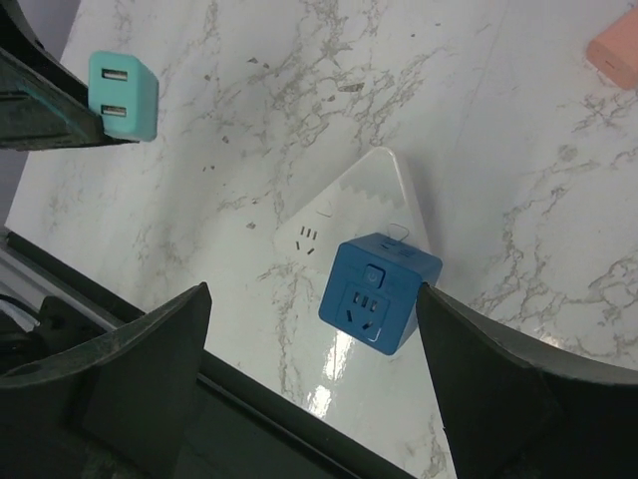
How far and in which direction is the salmon-pink boxy plastic plug from the gripper's fingertips? Give it as x, y, z in cm using camera axes x right, y down, z forward.
=> (20.7, -15.1, 11.9)
Vector, fingertips to the white adapter, camera axes x right, y down, z forward, cm.
=> (4.4, -5.2, 15.9)
